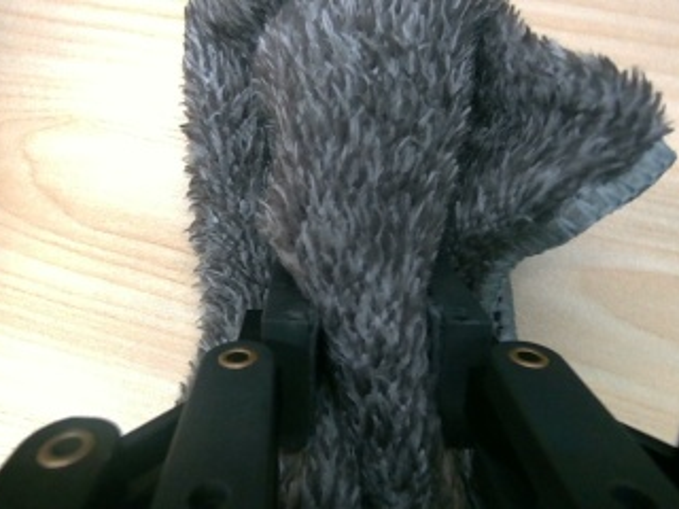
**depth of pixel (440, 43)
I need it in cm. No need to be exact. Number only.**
8

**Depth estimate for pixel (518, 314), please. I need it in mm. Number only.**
117

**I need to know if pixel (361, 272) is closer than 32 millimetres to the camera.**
Nope.

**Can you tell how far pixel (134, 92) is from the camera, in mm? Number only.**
133

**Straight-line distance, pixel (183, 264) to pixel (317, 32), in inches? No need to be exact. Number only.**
3

